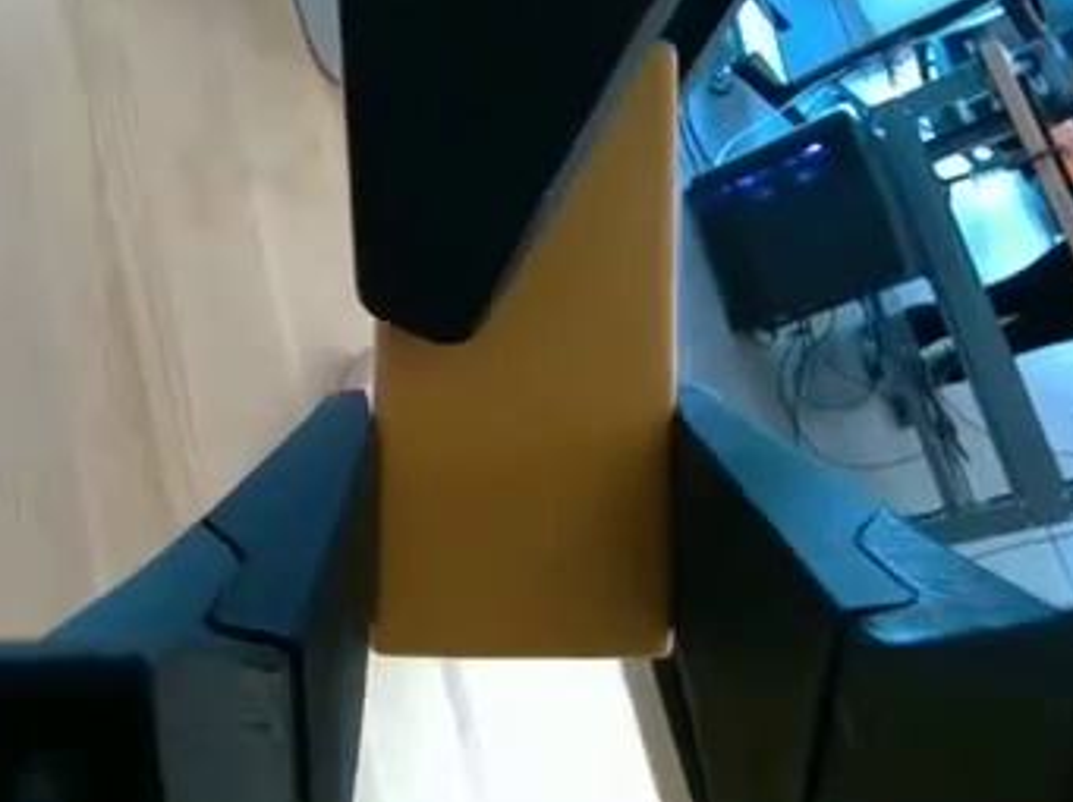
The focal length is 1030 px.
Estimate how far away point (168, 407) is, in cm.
33.1
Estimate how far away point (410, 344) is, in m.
0.096
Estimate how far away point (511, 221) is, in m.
0.085
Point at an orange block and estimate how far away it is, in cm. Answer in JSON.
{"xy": [533, 385], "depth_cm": 9.6}
